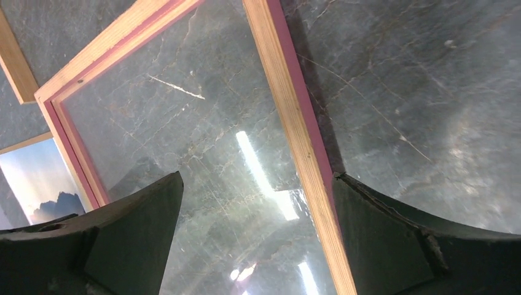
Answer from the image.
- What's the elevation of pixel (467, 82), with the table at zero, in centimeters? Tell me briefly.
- It's 0.0 cm up.
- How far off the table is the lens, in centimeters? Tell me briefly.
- It's 17.0 cm up.
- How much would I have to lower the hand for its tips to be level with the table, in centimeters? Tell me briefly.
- I'd estimate 5.4 cm.
